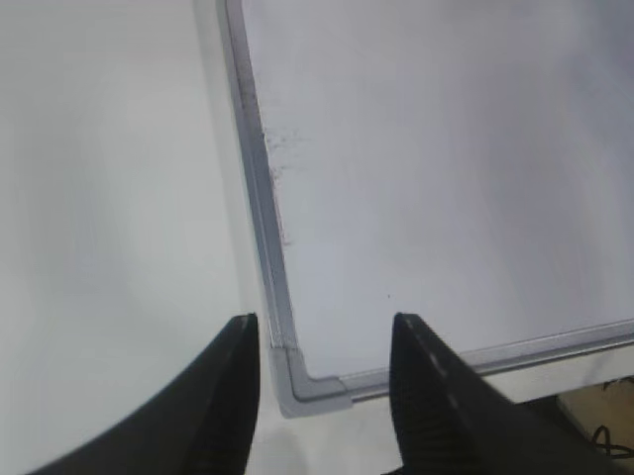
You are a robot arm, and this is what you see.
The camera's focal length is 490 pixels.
How far does the camera sit from the blackboard at column 288, row 380? 31.6 centimetres.
what depth is the surface at column 145, row 39 at 33.0 centimetres.
Camera-to-surface at column 345, row 108 range? 33.9 centimetres.
